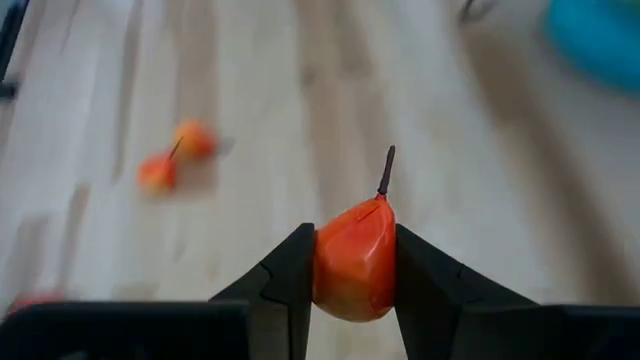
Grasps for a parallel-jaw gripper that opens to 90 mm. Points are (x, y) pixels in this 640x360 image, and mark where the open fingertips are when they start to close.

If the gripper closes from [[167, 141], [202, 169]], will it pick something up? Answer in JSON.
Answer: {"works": true}

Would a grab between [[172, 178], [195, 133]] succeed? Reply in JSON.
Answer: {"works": false, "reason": "too_narrow"}

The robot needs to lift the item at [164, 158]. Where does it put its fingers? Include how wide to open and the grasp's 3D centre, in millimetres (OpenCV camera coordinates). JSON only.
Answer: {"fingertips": [[167, 150], [195, 171]], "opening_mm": 37, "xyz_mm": [-128, -20, 299]}

